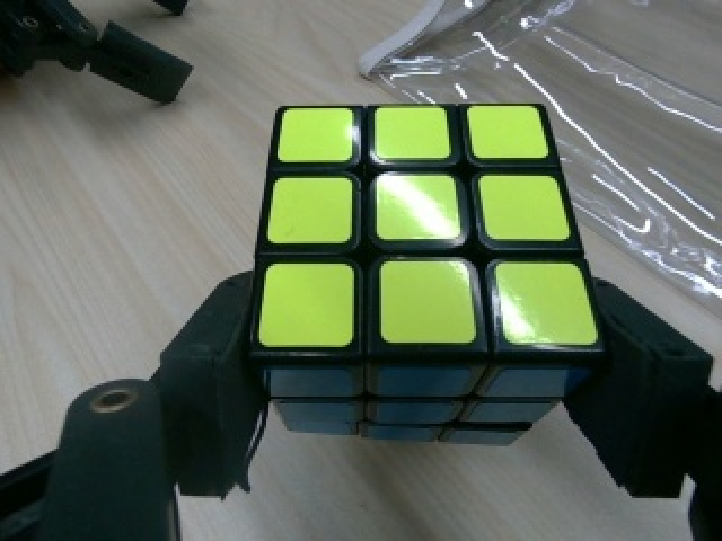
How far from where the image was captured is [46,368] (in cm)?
17.2

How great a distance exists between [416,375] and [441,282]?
0.050 ft

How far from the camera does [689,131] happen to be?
8.63 inches

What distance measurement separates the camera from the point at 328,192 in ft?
0.291

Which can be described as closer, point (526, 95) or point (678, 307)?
point (678, 307)

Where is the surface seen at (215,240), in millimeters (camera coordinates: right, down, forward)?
(-59, -12, 199)

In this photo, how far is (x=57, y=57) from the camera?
0.670 ft

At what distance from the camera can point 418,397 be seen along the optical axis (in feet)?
0.284

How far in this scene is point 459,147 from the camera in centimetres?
9.2

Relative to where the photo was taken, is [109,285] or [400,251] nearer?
[400,251]

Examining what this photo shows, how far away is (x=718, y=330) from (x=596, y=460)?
2.65 inches

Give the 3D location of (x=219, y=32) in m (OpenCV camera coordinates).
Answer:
(-0.082, -0.139, 0.286)

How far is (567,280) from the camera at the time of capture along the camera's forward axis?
0.080 meters

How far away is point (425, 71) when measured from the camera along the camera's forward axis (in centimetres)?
25.4

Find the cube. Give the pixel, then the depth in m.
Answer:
(418,224), 0.085 m

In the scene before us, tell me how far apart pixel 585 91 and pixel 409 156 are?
0.190m

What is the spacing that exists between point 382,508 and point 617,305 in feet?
0.307

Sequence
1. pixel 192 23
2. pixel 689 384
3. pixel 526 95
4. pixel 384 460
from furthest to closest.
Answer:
1. pixel 192 23
2. pixel 526 95
3. pixel 384 460
4. pixel 689 384
